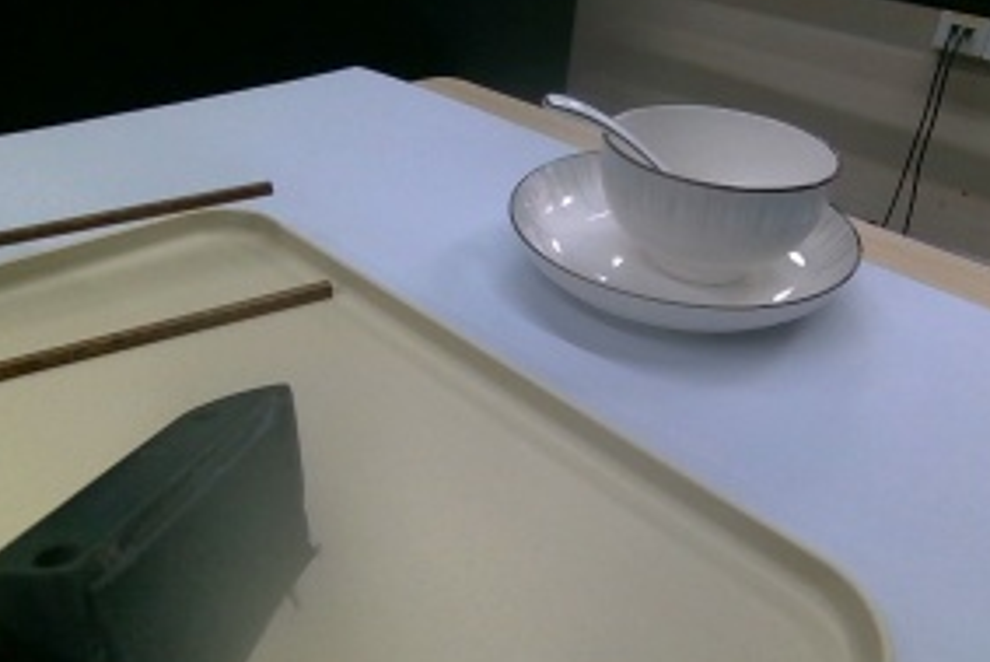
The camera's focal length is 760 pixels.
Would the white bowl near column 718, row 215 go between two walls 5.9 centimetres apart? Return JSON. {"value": false}
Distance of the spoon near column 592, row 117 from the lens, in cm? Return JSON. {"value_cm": 36.8}
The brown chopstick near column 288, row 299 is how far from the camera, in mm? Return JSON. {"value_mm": 344}
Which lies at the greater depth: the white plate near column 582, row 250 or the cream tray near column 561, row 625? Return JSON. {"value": "white plate"}
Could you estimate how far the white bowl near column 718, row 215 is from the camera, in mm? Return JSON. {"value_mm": 331}
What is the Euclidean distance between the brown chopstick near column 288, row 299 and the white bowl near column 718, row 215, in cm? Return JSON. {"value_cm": 19.6}
